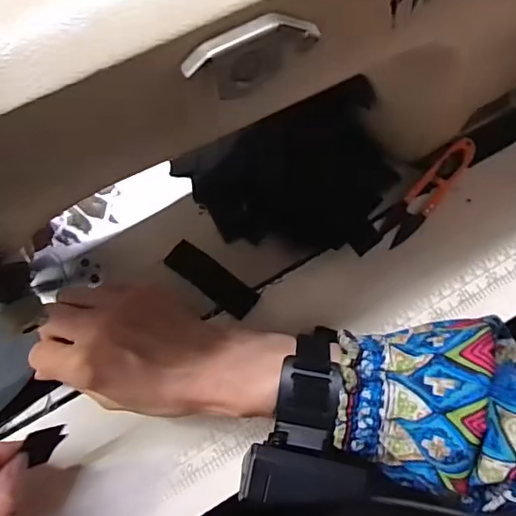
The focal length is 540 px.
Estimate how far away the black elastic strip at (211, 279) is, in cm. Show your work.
Endpoints: (171, 250), (250, 310)
Actual size ≈ 7.2 cm
Size in pixels = √((250 − 171)² + (310 − 250)²) = 99 px
Distance from the camera = focal length × actual size ÷ size in pixels = 540 × 7.2 ÷ 99 = 39.3 cm
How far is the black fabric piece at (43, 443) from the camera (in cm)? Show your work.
Endpoints: (20, 450), (66, 434)
Actual size ≈ 2.8 cm
Size in pixels = √((66 − 20)² + (450 − 434)²) = 49 px
Distance from the camera = focal length × actual size ÷ size in pixels = 540 × 2.8 ÷ 49 = 30.9 cm
